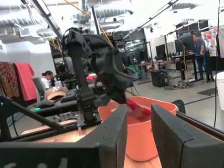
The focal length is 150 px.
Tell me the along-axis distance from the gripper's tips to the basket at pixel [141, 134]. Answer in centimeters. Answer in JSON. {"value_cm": 23.0}
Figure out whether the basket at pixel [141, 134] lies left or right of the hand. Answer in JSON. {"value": "right"}
